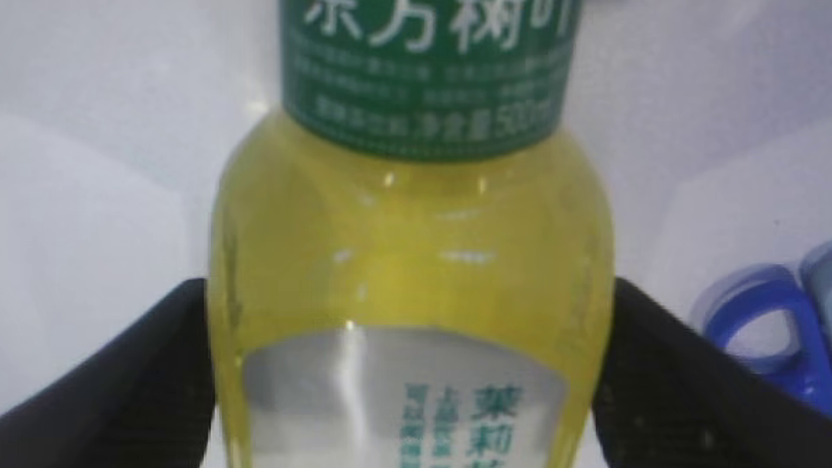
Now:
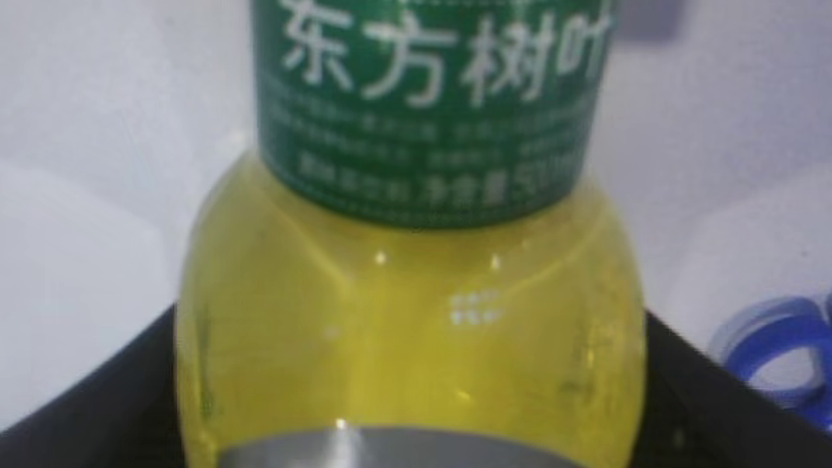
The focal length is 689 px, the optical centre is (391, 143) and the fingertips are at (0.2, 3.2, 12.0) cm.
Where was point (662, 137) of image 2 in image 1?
[637, 108]
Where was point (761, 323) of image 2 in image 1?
[737, 291]
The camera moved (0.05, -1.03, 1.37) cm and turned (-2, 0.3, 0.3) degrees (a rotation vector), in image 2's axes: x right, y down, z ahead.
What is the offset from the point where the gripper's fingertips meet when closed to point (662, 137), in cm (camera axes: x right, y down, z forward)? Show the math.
Match in image 1: (637, 108)
Lens distortion: small
Corrected for the turn = (637, 108) rotated by (2, -0.3, -0.3) degrees = (633, 83)
Disparity in y = 83 - 137 = -54 px
Pixels from centre = 83 - 143 = -60 px
Depth = (focal length * move down - pixels from centre * move ahead) / disparity = (689 * (-1.03) - (-60) * 1.37) / (-54) = (-709.67 - (-82.2)) / (-54) = -627.47 / (-54) = 11.6 cm
Right of the camera = (x - centre x) * depth / focal length = (662 - 391) * 11.6 / 689 = 4.6 cm
Down from the camera = (y - centre y) * depth / focal length = (137 - 143) * 11.6 / 689 = -0.1 cm
From the fingertips = (right, down, depth) - fingertips = (4.6, -0.1, 11.6) - (0.2, 3.2, 12.0) = (4.4, -3.3, -0.4) cm
If I closed now, would that point be between the fingertips? no
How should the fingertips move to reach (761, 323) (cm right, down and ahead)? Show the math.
Match in image 1: (737, 291)
Lens distortion: small
Corrected for the turn = (737, 291) rotated by (2, -0.3, -0.3) degrees = (731, 264)
Disparity in y = 264 - 323 = -59 px
Pixels from centre = 264 - 143 = 121 px
Depth = (focal length * move down - pixels from centre * move ahead) / disparity = (689 * (-1.03) - 121 * 1.37) / (-59) = (-709.67 - 165.77) / (-59) = -875.44 / (-59) = 14.8 cm
Right of the camera: about 7.8 cm
Down from the camera: about 3.8 cm
From the fingertips = (right, down, depth) - fingertips = (7.8, 3.8, 14.8) - (0.2, 3.2, 12.0) = (7.6, 0.6, 2.8) cm
If I closed now, would that point be between the fingertips? no
